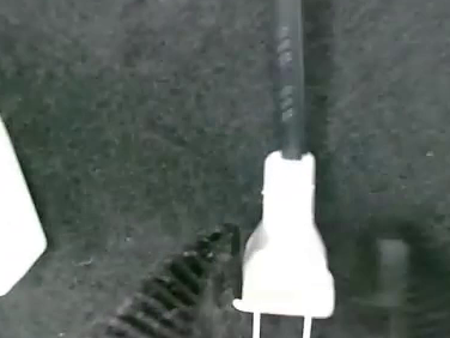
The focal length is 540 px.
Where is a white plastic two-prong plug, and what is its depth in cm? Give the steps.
Pixel: (287, 282)
Endpoints: (283, 314), (298, 159)
Size in the image = √((298 - 283)² + (314 - 159)²) = 156 px
True size ≈ 3.4 cm
Distance = focal length × true size / size in the image = 540 × 3.4 / 156 = 11.8 cm
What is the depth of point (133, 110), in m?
0.117
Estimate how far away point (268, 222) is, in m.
0.118
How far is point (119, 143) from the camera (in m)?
0.121
